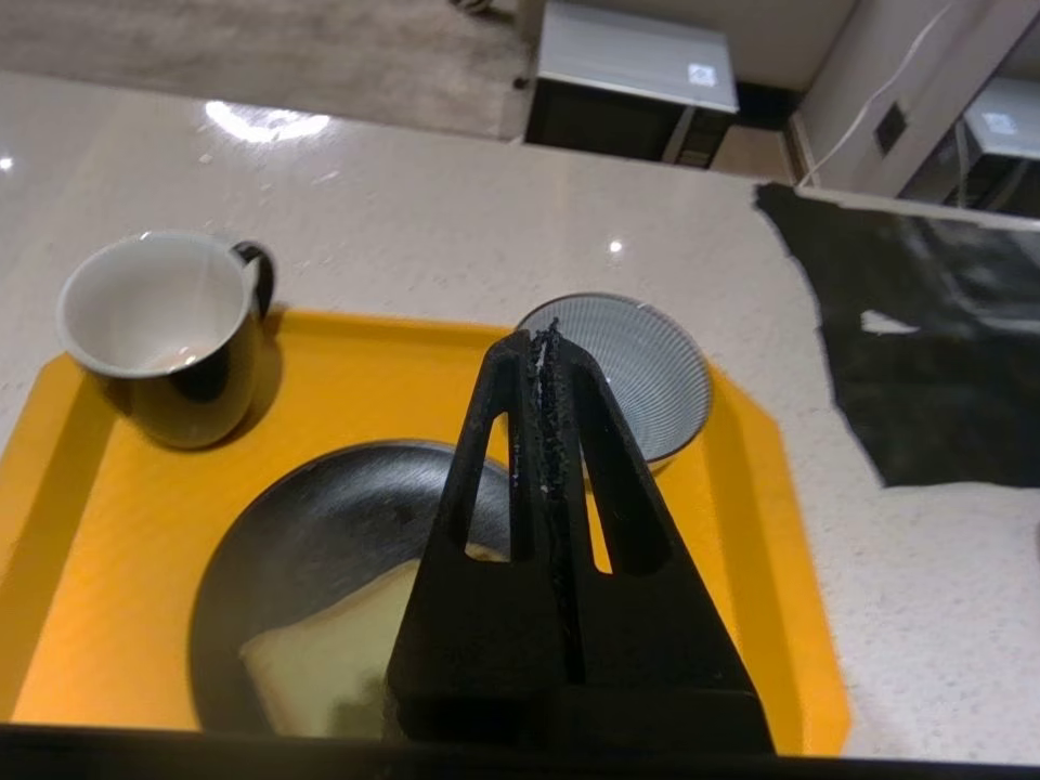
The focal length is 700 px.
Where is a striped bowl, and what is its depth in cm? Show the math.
Position in the image: (636, 342)
Edge pixels: (568, 296), (699, 430)
Span in the image = sqrt((699 - 568)^2 + (430 - 296)^2) = 187 px
Physical span: about 10.8 cm
Distance from the camera = focal length * physical span / span in the image = 700 * 10.8 / 187 = 40.4 cm
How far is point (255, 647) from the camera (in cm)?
32.2
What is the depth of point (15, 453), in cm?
36.1
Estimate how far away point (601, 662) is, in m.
0.070
